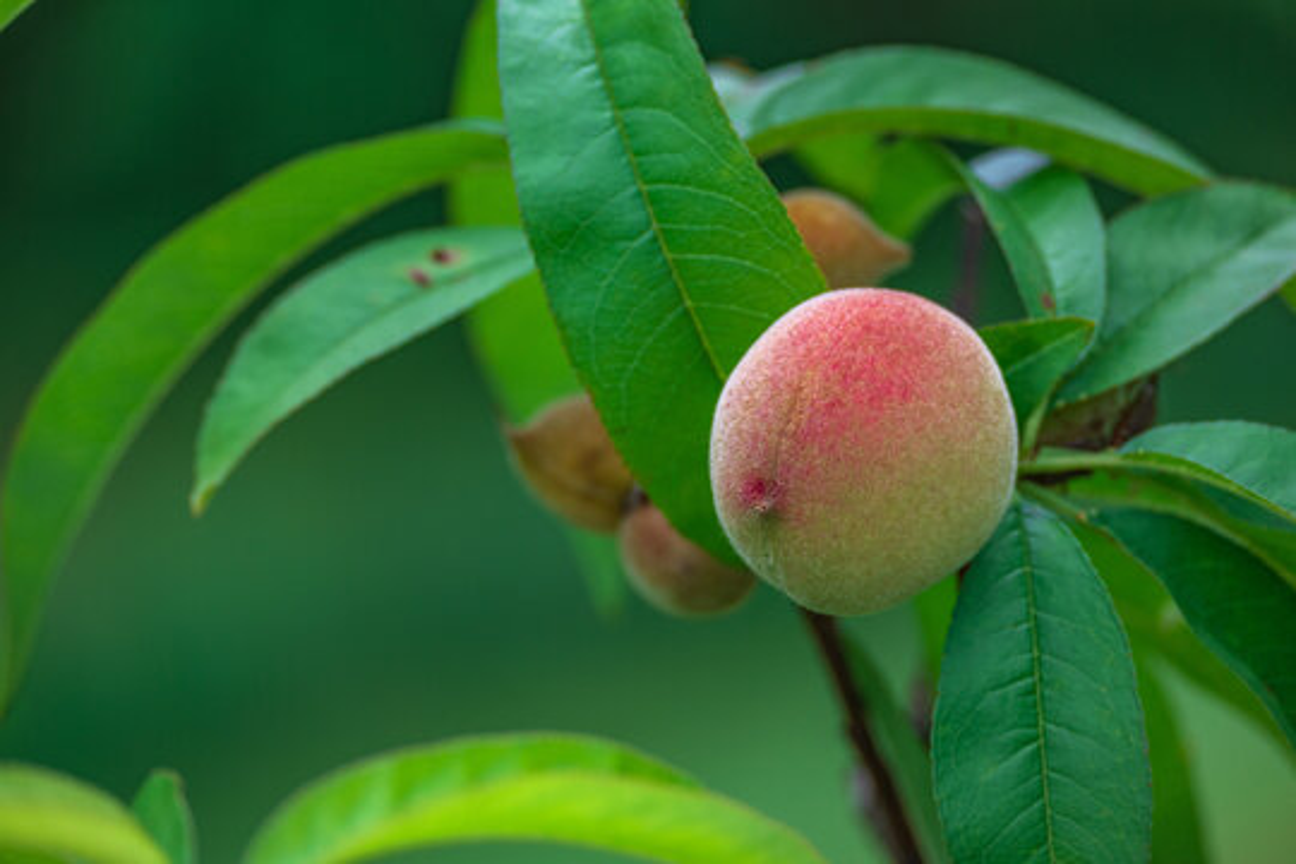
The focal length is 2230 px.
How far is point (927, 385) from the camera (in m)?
0.327
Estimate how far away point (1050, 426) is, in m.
0.375
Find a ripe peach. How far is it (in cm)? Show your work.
Pixel: (862, 450)
Edges: (795, 598), (927, 301)
Size in pixels = √((927 - 795)² + (598 - 301)²) = 325 px
Physical size ≈ 4.8 cm
Depth = focal length × physical size / size in pixels = 2230 × 4.8 / 325 = 32.9 cm
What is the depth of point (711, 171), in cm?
34.9
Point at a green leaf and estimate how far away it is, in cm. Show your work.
Pixel: (968, 111)
Edges: (762, 97), (1208, 174)
Size in pixels = √((1208 - 762)² + (174 - 97)²) = 453 px
Physical size ≈ 8.4 cm
Depth = focal length × physical size / size in pixels = 2230 × 8.4 / 453 = 41.4 cm
